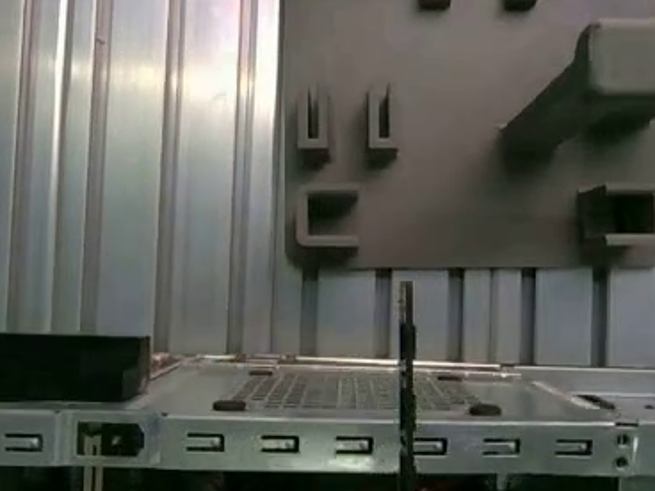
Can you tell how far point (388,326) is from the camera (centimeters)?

It's about 37.9 centimeters away.

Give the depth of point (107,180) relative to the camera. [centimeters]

Close to 38.7 centimeters.

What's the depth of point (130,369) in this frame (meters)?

0.238 meters or so.

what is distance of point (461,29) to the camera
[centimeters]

38.3 centimeters or so.

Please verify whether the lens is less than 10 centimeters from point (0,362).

no

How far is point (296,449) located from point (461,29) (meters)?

Straight line: 0.263 meters.

